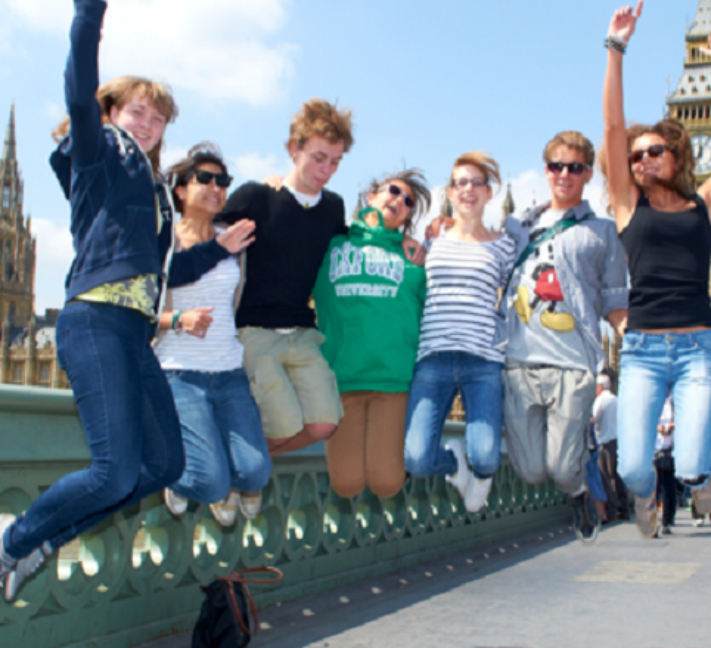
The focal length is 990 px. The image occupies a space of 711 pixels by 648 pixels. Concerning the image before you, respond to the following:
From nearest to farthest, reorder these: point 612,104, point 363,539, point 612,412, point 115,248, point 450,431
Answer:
point 115,248
point 612,104
point 363,539
point 450,431
point 612,412

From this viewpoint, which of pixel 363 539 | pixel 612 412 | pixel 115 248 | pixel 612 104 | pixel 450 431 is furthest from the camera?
pixel 612 412

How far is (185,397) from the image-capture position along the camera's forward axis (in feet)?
15.6

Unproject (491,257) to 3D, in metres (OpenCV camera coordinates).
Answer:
(0.73, -0.35, 5.27)

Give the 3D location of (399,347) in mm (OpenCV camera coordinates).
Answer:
(235, 127, 5332)

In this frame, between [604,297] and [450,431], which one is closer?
[604,297]

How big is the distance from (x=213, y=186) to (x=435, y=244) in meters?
1.26

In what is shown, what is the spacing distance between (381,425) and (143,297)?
6.37ft

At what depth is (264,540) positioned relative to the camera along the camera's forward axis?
256 inches

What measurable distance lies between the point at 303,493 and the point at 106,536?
2174mm

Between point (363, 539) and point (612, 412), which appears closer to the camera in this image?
point (363, 539)

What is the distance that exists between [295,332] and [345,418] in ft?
2.14

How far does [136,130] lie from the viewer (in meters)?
4.16

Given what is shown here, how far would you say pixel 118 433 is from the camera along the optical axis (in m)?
3.73

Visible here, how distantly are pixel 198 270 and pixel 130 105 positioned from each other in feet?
2.84

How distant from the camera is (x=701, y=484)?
4.86 metres

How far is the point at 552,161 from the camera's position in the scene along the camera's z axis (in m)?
5.14

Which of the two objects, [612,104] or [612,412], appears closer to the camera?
[612,104]

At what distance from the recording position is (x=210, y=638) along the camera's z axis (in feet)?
16.0

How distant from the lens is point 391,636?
547cm

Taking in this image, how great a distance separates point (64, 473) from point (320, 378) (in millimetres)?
1330

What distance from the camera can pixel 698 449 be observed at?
4.75m

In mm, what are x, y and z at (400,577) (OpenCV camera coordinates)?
(365, 2052, 8069)
